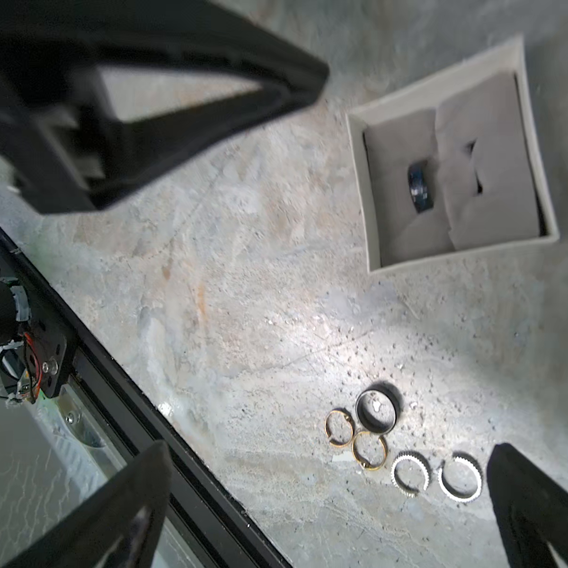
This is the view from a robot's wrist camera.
In the photo, the lidless box at (459, 253) is found to the right of the gripper.
In the gripper's frame, the lidless box at (459, 253) sits relative to its pointing line, up or down, at 3 centimetres up.
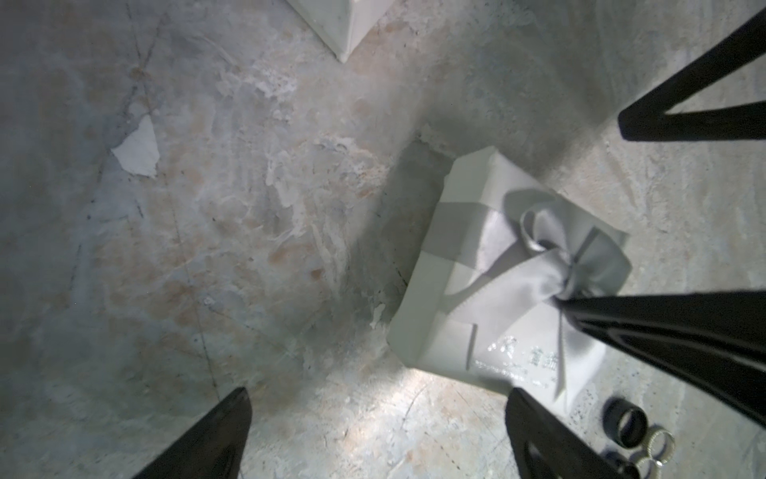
In the photo, the grey ribbon bow at (543, 264) is found to the right of the gripper.
In the gripper's frame, the grey ribbon bow at (543, 264) sits relative to its pointing line, up or down, at 4 centimetres up.
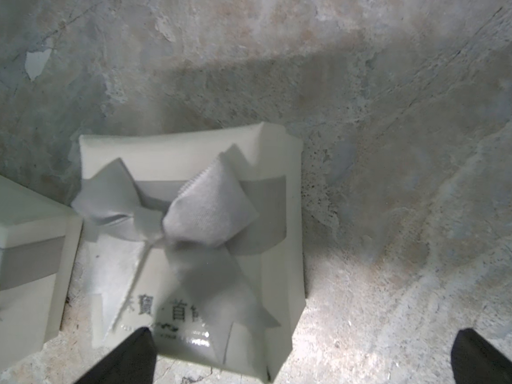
In the photo, the grey satin bow at (211, 211) is found to the left of the gripper.
In the gripper's frame, the grey satin bow at (211, 211) sits relative to its pointing line, up or down, at 4 centimetres up.
